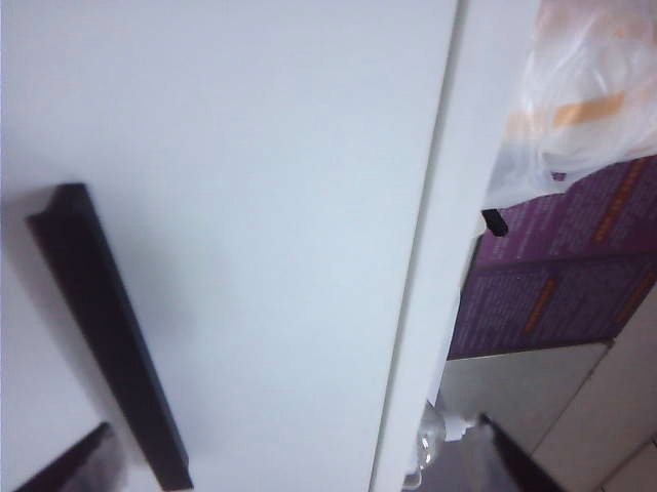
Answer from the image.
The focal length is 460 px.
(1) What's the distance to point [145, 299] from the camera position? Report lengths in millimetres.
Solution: Approximately 137 millimetres
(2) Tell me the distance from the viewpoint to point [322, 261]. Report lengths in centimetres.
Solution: Approximately 14.3 centimetres
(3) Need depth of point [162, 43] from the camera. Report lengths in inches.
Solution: Approximately 4.0 inches
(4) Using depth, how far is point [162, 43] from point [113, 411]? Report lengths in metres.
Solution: Approximately 0.128 metres
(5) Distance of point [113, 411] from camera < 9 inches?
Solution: Yes
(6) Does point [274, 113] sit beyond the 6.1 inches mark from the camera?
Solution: No
